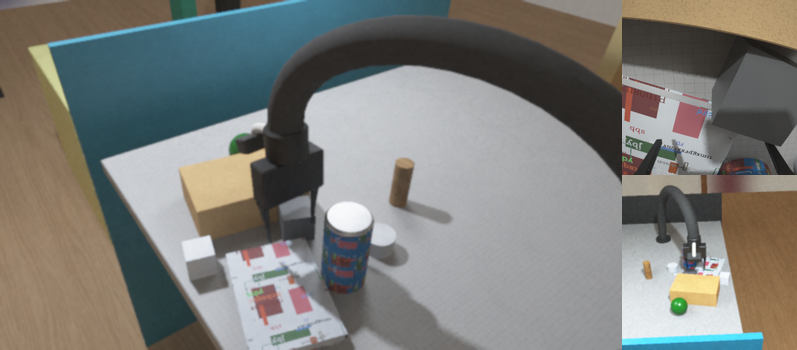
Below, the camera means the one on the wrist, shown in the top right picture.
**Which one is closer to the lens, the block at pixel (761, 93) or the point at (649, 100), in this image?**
The block at pixel (761, 93) is the nearer one.

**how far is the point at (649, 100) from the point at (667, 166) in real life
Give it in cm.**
Best guess: 7.4 centimeters.

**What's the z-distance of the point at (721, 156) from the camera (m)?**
That's 0.167 meters.

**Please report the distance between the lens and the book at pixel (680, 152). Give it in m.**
Maybe 0.166 meters.

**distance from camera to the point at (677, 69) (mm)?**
That's 152 millimeters.

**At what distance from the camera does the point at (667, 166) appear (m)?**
About 0.174 meters from the camera.

